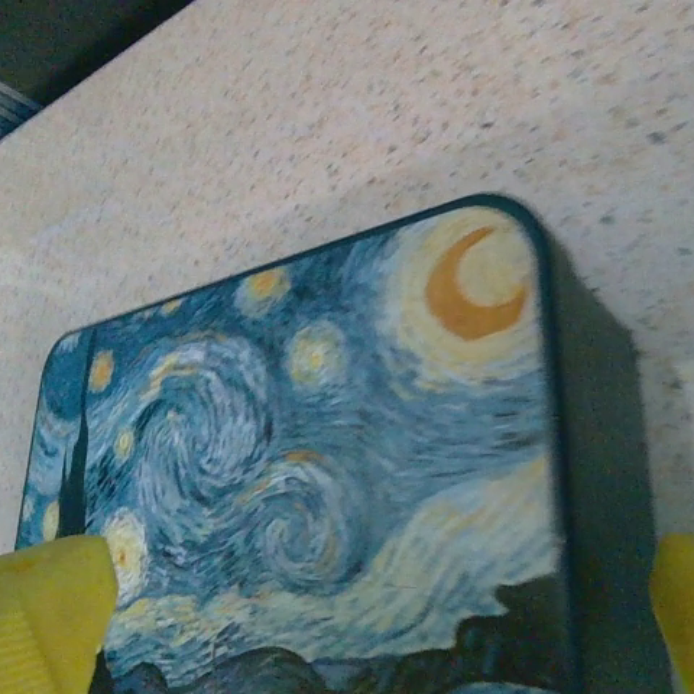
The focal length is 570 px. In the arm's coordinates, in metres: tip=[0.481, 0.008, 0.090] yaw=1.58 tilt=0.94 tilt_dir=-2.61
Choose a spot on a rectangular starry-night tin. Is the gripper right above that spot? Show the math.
Rectangular starry-night tin: pixel (314, 448)
Where the gripper would land: (395, 562)
Error right in the picture ~ -0.019 m
Error up in the picture ~ 0.021 m
Picture right, in the arm's axes = (cos(yaw), sin(yaw)) = (cos(1.58), sin(1.58)) = (-0.009, 1.000)
Picture up, in the arm's axes = (-sin(yaw), cos(yaw)) = (-1.000, -0.009)
Move = error right * picture right + error up * picture up = -0.019 * (-0.009, 1.000) + 0.021 * (-1.000, -0.009) = (-0.021, -0.019) m
New position = tip + move = (0.481, 0.008) + (-0.021, -0.019) = (0.460, -0.011) m
Length of the move = sqrt((-0.021)**2 + (-0.019)**2) = 0.028 m
Lined up (within 0.02 m)? 0.028 >= 0.02, so no
